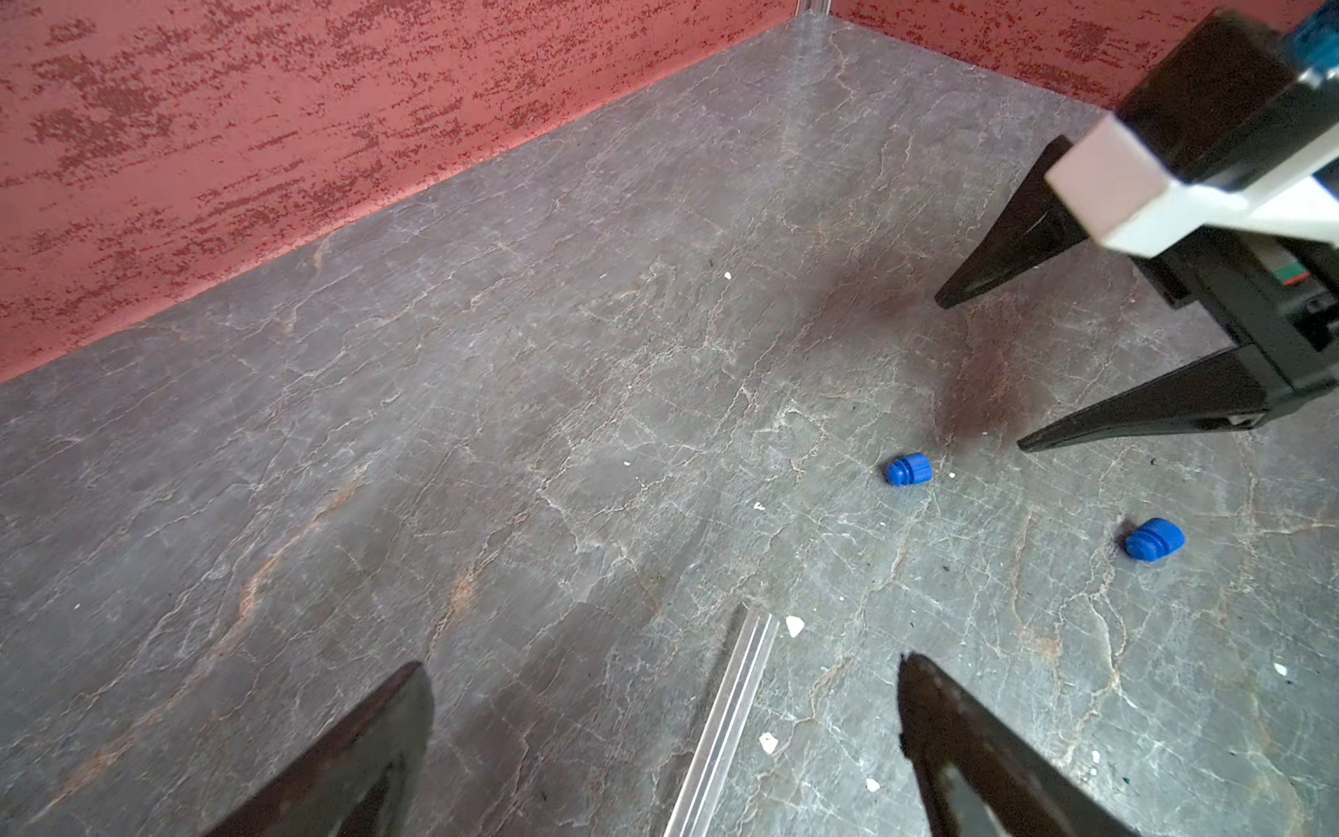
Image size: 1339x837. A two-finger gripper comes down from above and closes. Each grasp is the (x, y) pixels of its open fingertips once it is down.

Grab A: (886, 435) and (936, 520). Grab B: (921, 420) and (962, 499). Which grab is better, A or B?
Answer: A

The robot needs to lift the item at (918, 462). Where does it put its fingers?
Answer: [[888, 449], [923, 506]]

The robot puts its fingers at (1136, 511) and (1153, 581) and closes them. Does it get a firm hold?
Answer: Yes

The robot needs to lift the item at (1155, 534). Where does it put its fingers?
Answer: [[1112, 511], [1180, 579]]

